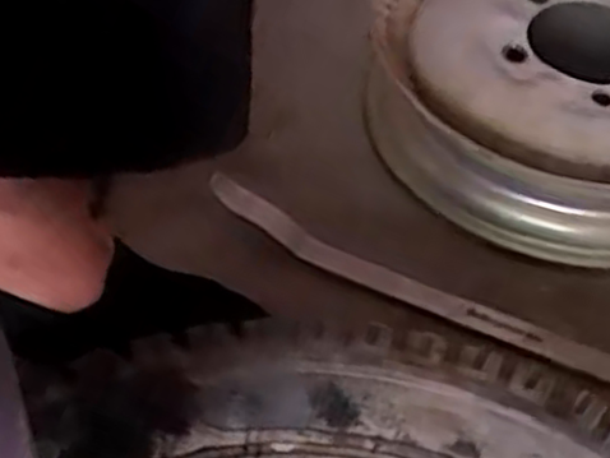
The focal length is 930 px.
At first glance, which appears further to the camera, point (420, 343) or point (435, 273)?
point (435, 273)

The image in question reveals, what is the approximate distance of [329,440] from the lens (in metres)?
0.491

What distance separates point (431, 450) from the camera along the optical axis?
1.585 ft

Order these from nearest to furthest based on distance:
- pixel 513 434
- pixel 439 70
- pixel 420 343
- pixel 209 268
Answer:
1. pixel 513 434
2. pixel 420 343
3. pixel 209 268
4. pixel 439 70

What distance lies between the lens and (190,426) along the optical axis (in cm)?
49.5

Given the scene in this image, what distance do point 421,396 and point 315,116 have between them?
0.376 metres

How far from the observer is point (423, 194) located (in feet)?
2.545

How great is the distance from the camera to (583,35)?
797 mm

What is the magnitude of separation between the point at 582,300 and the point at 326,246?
20.2 cm

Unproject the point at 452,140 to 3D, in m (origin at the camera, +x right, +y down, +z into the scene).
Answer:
(0.112, -0.067, 0.710)

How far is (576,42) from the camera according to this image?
2.574ft

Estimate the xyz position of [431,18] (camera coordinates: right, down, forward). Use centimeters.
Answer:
(11.0, -18.1, 81.3)

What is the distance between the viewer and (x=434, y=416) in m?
0.492

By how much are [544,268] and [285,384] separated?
29.6cm

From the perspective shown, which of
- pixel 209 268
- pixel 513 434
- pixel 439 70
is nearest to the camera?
pixel 513 434

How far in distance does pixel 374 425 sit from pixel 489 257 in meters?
0.266

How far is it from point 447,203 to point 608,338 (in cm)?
17.4

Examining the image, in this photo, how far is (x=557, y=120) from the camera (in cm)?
73.3

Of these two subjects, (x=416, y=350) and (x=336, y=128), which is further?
(x=336, y=128)

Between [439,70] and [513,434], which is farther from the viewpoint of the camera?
[439,70]

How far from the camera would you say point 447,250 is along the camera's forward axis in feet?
2.374

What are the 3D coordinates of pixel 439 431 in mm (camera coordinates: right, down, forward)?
(71, 108, 487)

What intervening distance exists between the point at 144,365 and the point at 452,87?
0.366 meters
